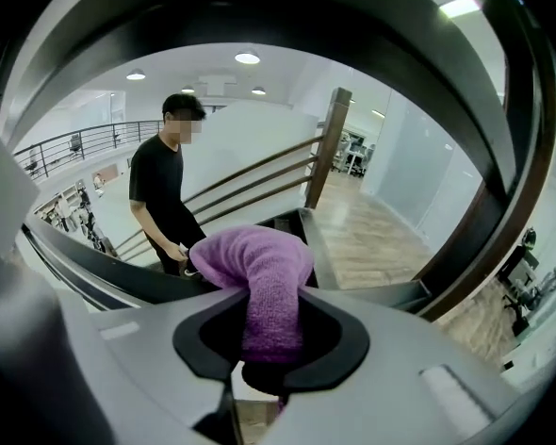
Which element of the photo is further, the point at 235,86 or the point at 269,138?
the point at 235,86

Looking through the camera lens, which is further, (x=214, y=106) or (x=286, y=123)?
(x=214, y=106)

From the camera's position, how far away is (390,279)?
91.6cm

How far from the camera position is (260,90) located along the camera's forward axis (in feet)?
12.895

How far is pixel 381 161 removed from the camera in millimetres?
2298

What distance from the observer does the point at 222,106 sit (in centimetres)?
540.9

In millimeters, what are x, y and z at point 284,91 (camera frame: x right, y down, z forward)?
(289, -5521, 4662)

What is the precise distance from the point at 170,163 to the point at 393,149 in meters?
3.430

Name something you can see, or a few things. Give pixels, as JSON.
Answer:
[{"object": "dark rail", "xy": [93, 260]}, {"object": "purple cloth", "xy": [266, 281]}]

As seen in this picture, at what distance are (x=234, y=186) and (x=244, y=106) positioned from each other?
82.8 centimetres

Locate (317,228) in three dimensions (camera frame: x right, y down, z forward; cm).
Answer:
(36.1, 5.8, 128.8)

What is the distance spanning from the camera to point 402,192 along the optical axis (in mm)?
2017

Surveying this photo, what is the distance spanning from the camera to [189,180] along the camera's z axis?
145.6 cm

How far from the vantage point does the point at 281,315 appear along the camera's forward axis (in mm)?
74

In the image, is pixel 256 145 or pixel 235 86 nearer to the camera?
pixel 256 145

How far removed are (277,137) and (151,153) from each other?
1.077m

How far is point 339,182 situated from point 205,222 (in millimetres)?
2812

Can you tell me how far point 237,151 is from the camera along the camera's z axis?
130.6 cm
